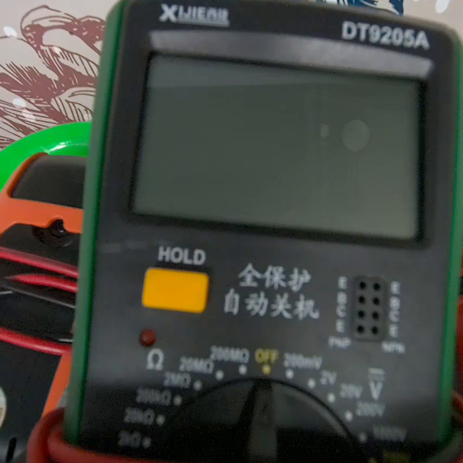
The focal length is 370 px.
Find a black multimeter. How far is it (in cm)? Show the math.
Location: (270, 237)
Edges: (86, 218), (460, 251)
Span in pixels = sqrt((460 - 86)^2 + (251 - 218)^2) = 375 px
Actual span: about 8.0 cm
Depth = focal length * actual span / span in pixels = 370 * 8.0 / 375 = 7.9 cm
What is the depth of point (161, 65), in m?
0.081
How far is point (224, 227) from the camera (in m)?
0.077
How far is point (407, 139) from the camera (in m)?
0.081
